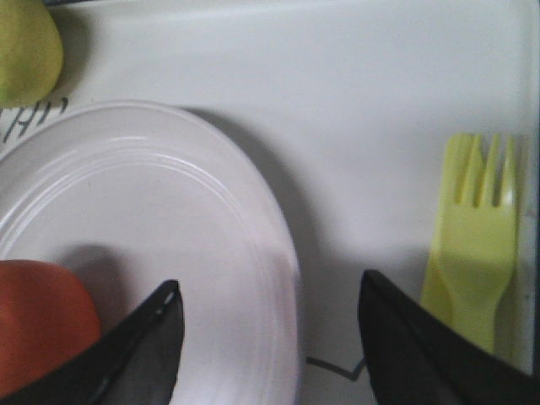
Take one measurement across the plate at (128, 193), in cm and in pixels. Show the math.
True size: about 10.1 cm
Edge pixels: (105, 331), (249, 161)
Size in pixels = sqrt((249 - 105)^2 + (331 - 161)^2) = 223 px
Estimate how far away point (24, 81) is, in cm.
21.6
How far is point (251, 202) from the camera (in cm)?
18.3
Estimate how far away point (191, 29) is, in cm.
22.4
